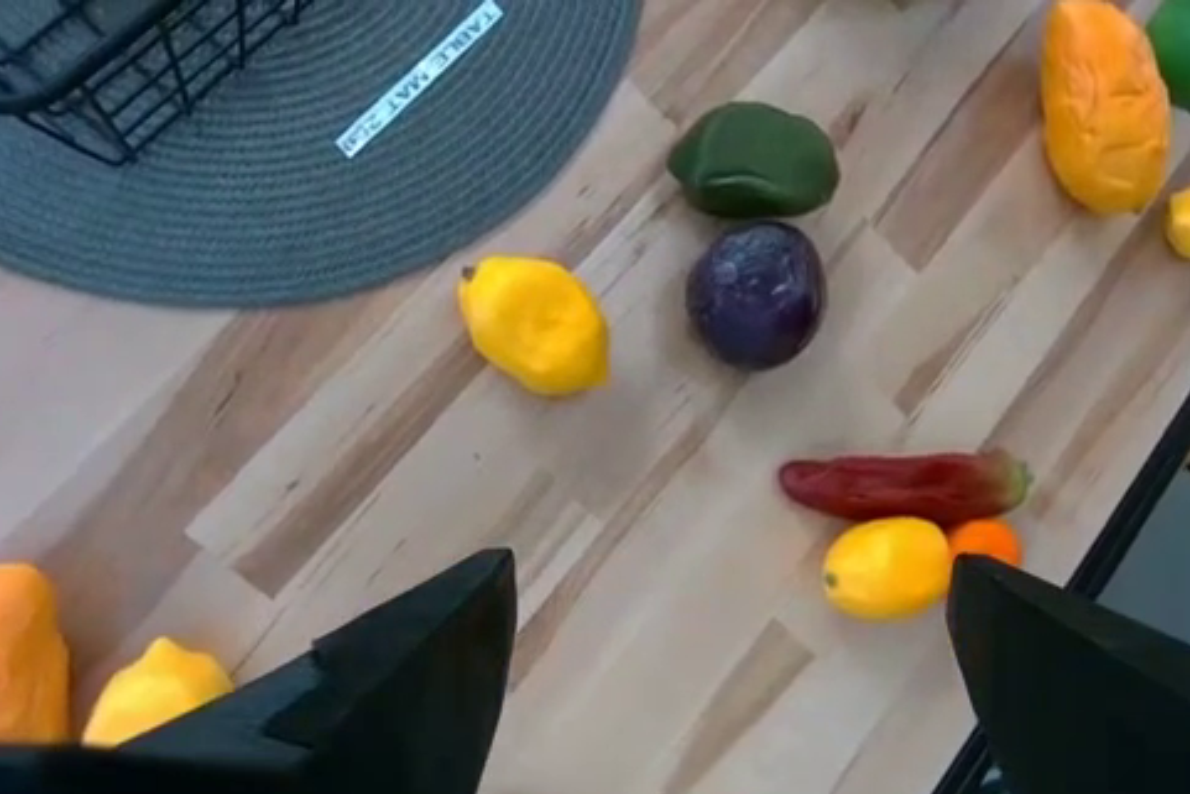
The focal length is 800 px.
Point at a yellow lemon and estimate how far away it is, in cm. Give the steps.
Pixel: (886, 560)
Edge pixels: (881, 520), (893, 618)
Span in pixels = √((893 - 881)² + (618 - 520)²) = 99 px
Actual span ≈ 4.6 cm
Distance from the camera = focal length · actual span / span in pixels = 800 · 4.6 / 99 = 37.2 cm
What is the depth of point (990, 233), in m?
0.44
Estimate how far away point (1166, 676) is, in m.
0.07
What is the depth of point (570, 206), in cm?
36.9
